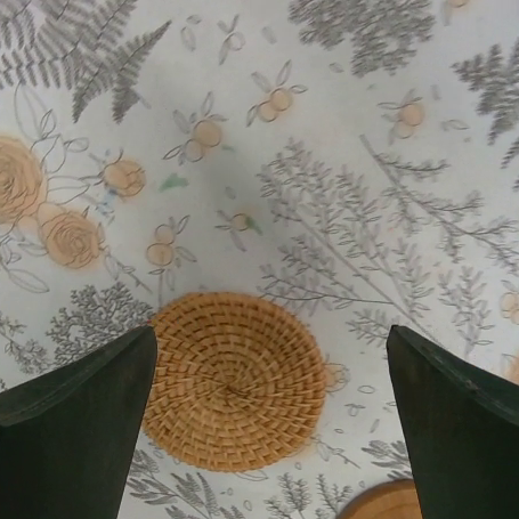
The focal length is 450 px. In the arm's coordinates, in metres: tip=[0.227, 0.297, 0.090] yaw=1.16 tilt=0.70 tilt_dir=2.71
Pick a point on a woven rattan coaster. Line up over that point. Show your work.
Woven rattan coaster: pixel (237, 394)
Going straight down, the gripper lands at: (270, 292)
Offset right in the image: about -0.015 m
Offset up in the image: about -0.052 m
Image right, in the arm's axes = (cos(yaw), sin(yaw)) = (cos(1.16), sin(1.16)) = (0.399, 0.917)
Image up, in the arm's axes = (-sin(yaw), cos(yaw)) = (-0.917, 0.399)
Move = offset right * image right + offset up * image up = -0.015 * (0.399, 0.917) + (-0.052) * (-0.917, 0.399) = (0.042, -0.035) m
Target = tip + move = (0.227, 0.297) + (0.042, -0.035) = (0.269, 0.262) m
Length of the move = sqrt(0.042^2 + (-0.035)^2) = 0.055 m
Lined up to begin with (within 0.02 m)? 0.055 >= 0.02, so no
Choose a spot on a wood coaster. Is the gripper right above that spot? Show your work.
Wood coaster: pixel (382, 518)
Going straight down, the gripper lands at: (270, 292)
Offset right in the image: about 0.063 m
Offset up in the image: about -0.126 m
Image right, in the arm's axes = (cos(yaw), sin(yaw)) = (cos(1.16), sin(1.16)) = (0.399, 0.917)
Image up, in the arm's axes = (-sin(yaw), cos(yaw)) = (-0.917, 0.399)
Move = offset right * image right + offset up * image up = 0.063 * (0.399, 0.917) + (-0.126) * (-0.917, 0.399) = (0.141, 0.007) m
Target = tip + move = (0.227, 0.297) + (0.141, 0.007) = (0.368, 0.304) m
Length of the move = sqrt(0.141^2 + 0.007^2) = 0.141 m
Lined up (within 0.02 m)? 0.141 >= 0.02, so no
